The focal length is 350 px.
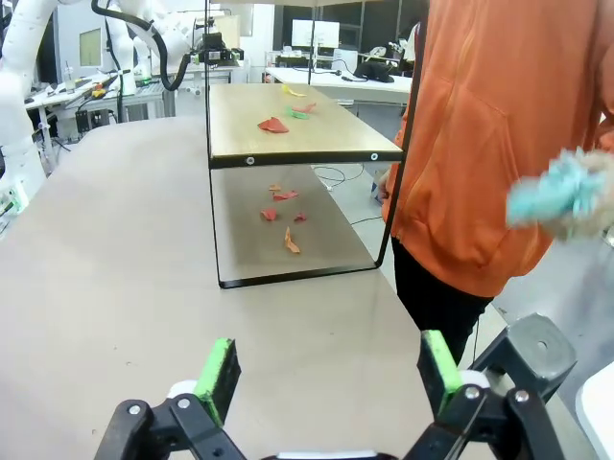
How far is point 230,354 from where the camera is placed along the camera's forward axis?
12.3cm

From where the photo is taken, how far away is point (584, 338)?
1383mm

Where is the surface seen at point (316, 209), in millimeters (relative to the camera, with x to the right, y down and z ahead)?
(18, -48, 561)

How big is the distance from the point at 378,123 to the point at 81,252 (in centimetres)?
306.9

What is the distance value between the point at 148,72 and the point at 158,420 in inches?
118.71

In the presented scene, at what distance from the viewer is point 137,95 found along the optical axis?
1.970 metres

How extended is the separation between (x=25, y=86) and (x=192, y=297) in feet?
2.677

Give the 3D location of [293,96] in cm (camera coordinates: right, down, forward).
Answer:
(-2.0, -23.9, 54.7)

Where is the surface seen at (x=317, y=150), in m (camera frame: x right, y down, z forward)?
(0.012, -0.086, 0.332)

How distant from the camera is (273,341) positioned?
33.7 cm

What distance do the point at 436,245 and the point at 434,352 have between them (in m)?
0.543

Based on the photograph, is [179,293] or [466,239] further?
[466,239]

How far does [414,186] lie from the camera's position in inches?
25.20

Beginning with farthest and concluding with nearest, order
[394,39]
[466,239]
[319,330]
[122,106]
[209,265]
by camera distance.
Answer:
[394,39], [122,106], [466,239], [209,265], [319,330]

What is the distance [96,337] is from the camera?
31.3 cm

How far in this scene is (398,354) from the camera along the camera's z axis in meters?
0.331

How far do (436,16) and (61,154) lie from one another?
2437mm

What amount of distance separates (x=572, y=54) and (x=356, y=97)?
146.4 centimetres

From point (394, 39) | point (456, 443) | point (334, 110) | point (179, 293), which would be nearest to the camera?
point (456, 443)

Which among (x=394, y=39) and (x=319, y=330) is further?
(x=394, y=39)

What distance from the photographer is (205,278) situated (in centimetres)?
40.8

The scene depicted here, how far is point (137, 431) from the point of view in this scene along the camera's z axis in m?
0.075

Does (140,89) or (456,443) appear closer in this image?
(456,443)
